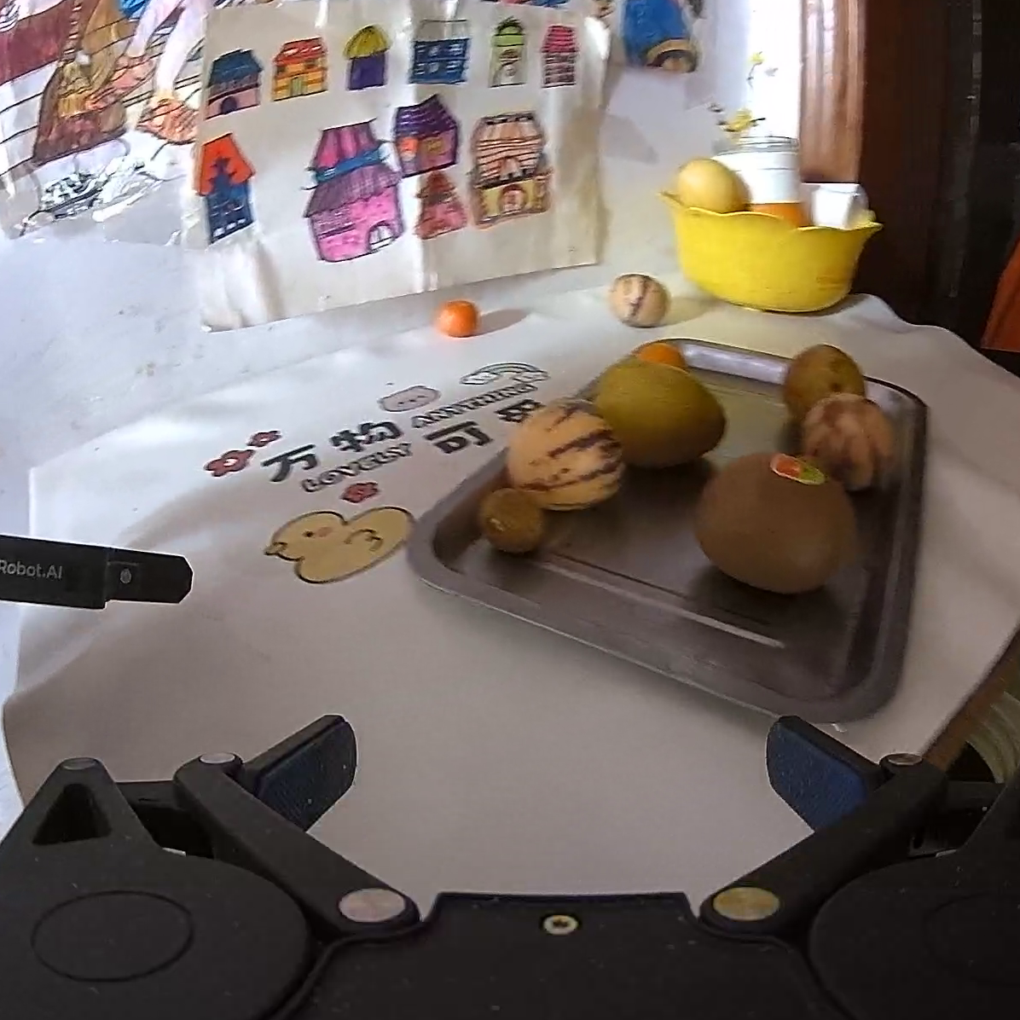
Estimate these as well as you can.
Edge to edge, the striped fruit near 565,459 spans 1.9 inches.
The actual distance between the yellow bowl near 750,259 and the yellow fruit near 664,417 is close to 11.2 inches.
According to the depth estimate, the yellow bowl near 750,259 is 18.8 inches from the camera.
